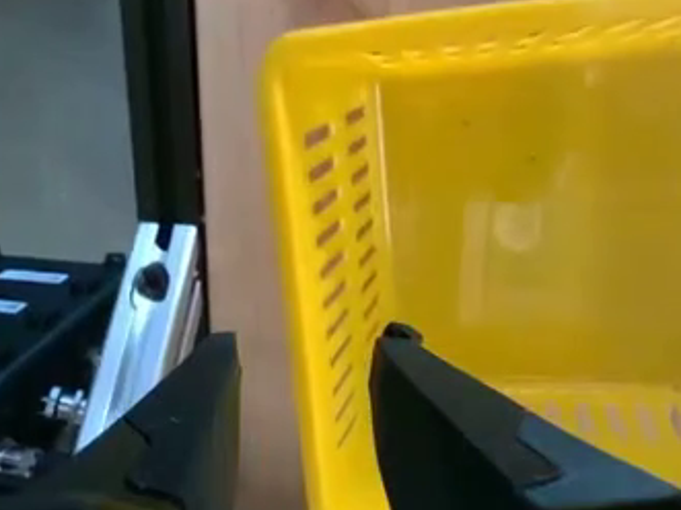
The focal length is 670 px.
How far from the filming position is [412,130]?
0.175 meters

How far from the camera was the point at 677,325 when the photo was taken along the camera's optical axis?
183mm

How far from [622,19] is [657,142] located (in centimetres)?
5.5

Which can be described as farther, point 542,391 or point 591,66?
point 542,391

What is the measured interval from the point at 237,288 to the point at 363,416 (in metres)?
0.054

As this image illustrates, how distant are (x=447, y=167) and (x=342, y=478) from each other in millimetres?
82

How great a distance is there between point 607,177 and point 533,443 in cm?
11.7

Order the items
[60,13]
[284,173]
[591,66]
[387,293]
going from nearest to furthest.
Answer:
[284,173] < [591,66] < [387,293] < [60,13]

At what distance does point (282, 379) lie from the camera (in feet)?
0.681

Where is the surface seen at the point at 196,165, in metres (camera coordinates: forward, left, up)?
(0.188, 0.042, 0.026)

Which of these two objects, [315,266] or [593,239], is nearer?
[315,266]

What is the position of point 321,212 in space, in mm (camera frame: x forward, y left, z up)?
(145, 4, 9)

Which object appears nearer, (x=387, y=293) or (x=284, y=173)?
(x=284, y=173)

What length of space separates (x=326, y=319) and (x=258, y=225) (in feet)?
0.171

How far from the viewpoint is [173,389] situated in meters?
0.080

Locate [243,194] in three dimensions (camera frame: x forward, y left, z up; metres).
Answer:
(0.188, 0.028, 0.017)

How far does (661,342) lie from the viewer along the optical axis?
18.5cm

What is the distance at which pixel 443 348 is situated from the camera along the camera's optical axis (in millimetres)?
194

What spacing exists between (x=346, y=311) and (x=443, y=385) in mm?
76

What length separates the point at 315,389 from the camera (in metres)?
0.145

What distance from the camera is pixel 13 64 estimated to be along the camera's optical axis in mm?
1036

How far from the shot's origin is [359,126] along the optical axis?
0.162 m

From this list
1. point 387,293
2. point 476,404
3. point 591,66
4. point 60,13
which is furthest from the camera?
point 60,13
